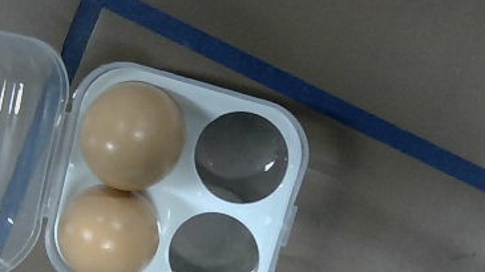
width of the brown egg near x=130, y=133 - 1.7 in
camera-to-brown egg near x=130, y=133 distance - 9.3 in
